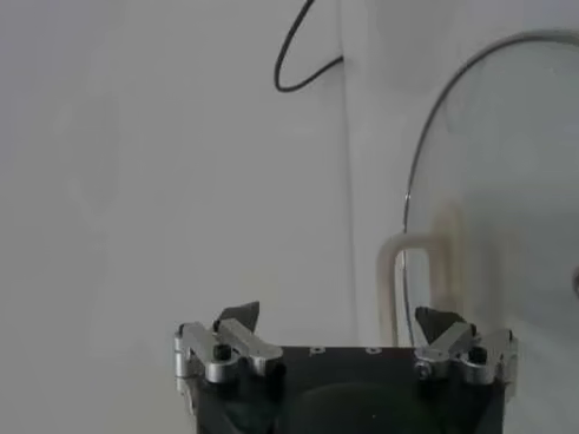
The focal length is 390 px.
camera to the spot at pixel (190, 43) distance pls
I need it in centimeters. 59.2 centimeters
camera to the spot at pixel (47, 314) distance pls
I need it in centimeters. 57.1 centimeters
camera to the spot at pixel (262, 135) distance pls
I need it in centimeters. 58.7 centimeters
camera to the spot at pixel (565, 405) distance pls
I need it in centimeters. 16.9 centimeters
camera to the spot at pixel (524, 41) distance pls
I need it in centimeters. 19.8 centimeters
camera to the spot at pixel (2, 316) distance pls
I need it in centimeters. 57.0 centimeters
